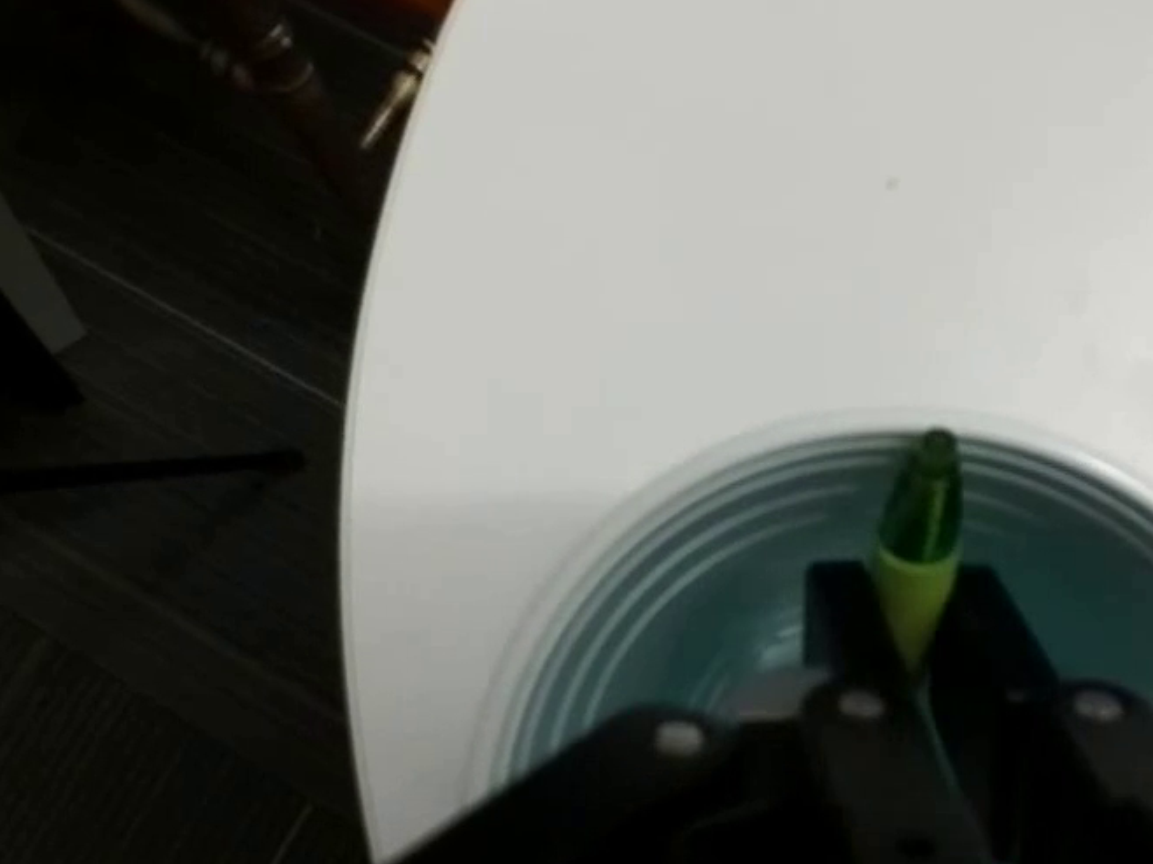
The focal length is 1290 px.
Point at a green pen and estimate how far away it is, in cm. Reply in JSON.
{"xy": [915, 542], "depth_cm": 15.6}
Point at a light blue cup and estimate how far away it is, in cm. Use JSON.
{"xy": [1087, 545], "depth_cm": 17.6}
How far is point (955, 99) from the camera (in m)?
0.273
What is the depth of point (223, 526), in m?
1.004
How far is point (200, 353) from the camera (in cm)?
101.4
